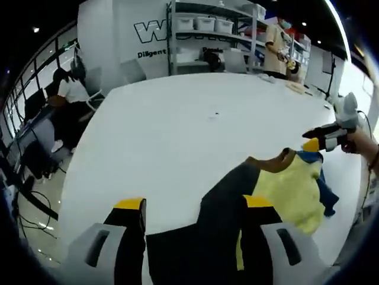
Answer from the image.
The straight-line distance between the white table near column 160, row 130 and pixel column 256, row 176 is 25.4 cm.
Seen from the camera, of pixel column 216, row 45 and the white table near column 160, row 130 the further one is pixel column 216, row 45.
The photo places pixel column 136, row 75 at a depth of 149.0 cm.
Pixel column 287, row 101 appears at a camera distance of 52.5 cm.
